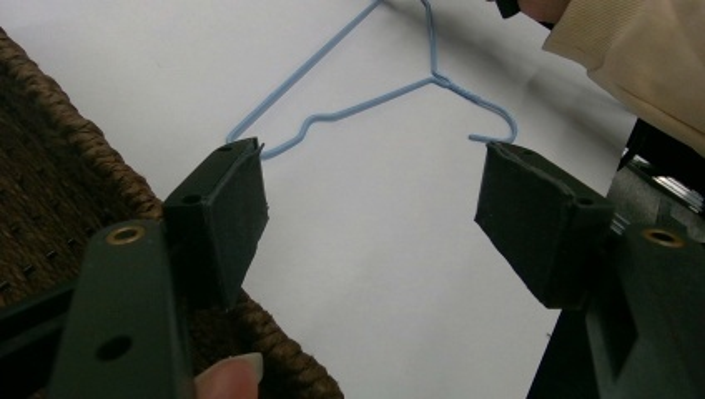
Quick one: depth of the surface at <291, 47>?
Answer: 33.3 cm
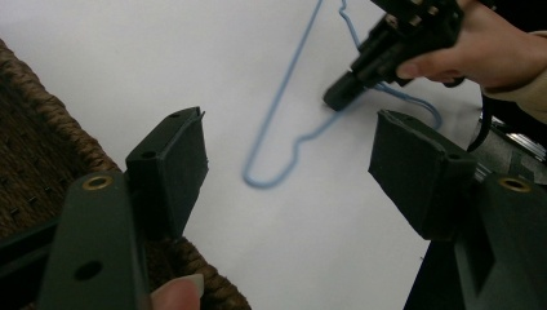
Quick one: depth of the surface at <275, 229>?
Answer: 22.6 cm
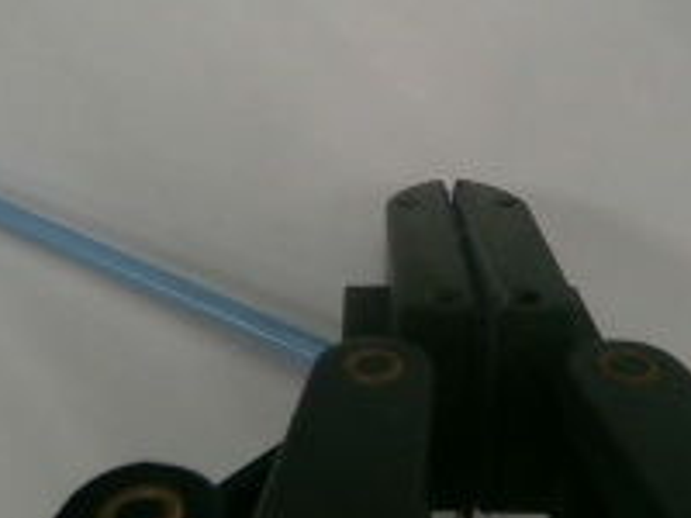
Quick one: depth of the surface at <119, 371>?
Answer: 12.5 cm
